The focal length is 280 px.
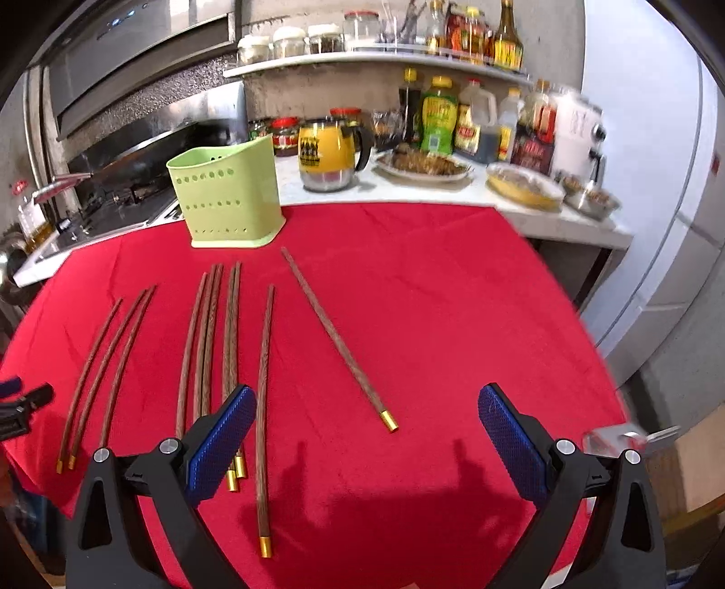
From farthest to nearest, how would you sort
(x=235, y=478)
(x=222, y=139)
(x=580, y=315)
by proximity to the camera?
(x=580, y=315)
(x=222, y=139)
(x=235, y=478)

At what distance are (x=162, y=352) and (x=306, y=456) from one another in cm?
17.9

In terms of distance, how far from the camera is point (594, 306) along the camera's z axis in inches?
26.74

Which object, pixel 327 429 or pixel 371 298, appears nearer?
pixel 327 429

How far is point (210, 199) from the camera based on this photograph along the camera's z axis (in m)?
0.293

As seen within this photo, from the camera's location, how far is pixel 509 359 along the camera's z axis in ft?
0.724

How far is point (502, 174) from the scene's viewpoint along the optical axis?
0.482 meters

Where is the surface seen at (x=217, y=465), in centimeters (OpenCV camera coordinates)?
(-4.9, 5.2, 7.3)

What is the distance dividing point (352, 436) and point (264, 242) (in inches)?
10.57

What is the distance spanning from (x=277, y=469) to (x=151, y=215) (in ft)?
1.897

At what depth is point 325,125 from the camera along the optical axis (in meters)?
0.384

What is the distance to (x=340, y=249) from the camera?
0.331 metres

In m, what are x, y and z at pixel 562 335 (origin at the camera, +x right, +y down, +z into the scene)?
(0.203, 0.027, 0.236)

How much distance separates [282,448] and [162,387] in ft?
0.423

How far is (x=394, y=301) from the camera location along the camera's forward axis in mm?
269

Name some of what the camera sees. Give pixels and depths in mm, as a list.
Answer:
- yellow mug (328, 156): 411 mm

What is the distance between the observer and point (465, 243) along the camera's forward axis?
13.55 inches

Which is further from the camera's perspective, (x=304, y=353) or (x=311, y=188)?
(x=311, y=188)
